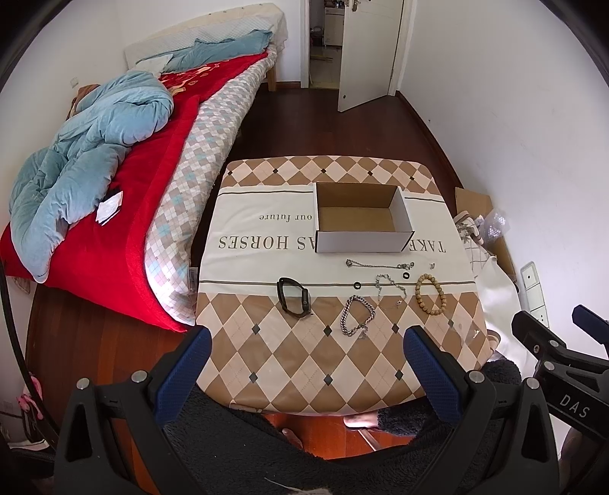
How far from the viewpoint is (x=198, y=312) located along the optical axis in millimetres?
389

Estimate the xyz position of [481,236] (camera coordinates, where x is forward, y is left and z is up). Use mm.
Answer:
(833, -786, 97)

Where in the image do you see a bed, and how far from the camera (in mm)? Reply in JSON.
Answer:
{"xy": [114, 190], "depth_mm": 482}

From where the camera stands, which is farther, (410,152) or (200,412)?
(410,152)

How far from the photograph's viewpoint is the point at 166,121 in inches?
23.03

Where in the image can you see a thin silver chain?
[407,266]

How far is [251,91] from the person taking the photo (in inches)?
36.40

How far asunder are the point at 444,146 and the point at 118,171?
1.732m

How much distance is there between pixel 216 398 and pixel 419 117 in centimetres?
209.9

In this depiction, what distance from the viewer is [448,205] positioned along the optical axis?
1119 mm

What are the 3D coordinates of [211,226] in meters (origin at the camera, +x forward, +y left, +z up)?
(0.481, 0.209, 0.069)

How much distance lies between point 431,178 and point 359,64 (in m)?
1.422

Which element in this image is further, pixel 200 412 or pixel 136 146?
pixel 136 146

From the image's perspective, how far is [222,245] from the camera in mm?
456

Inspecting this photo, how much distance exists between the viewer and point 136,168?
20.57 inches

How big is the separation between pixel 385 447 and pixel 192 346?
86.2cm

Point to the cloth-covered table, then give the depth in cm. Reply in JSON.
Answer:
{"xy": [297, 361], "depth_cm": 35.2}

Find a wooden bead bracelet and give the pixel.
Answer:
[431,295]

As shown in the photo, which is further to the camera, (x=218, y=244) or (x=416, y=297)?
(x=218, y=244)

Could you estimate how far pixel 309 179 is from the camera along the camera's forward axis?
0.546 metres

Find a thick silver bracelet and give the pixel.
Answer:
(357, 315)

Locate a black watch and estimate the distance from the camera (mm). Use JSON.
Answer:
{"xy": [294, 296], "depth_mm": 406}

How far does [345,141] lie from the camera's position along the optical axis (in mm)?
1361
